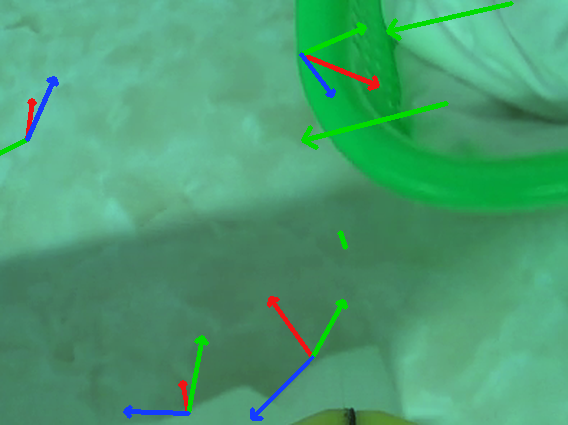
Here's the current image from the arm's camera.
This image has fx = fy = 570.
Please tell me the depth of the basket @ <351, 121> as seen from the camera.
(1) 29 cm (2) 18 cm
(2) 18 cm
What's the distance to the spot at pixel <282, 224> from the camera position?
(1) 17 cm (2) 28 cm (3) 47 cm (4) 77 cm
(2) 28 cm
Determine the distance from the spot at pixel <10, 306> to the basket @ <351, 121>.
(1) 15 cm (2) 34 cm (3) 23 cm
(3) 23 cm
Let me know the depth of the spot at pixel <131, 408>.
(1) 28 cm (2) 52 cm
(1) 28 cm
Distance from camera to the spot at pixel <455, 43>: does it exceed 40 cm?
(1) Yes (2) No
(2) No
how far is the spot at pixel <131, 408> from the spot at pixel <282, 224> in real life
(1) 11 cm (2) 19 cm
(1) 11 cm
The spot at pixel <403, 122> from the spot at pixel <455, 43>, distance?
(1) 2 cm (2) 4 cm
(2) 4 cm
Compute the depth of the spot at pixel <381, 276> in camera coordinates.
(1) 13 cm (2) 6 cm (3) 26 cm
(3) 26 cm
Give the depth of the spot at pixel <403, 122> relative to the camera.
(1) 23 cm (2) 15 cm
(1) 23 cm
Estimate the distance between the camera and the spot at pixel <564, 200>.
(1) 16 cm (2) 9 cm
(1) 16 cm
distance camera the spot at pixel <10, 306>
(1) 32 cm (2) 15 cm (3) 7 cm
(1) 32 cm
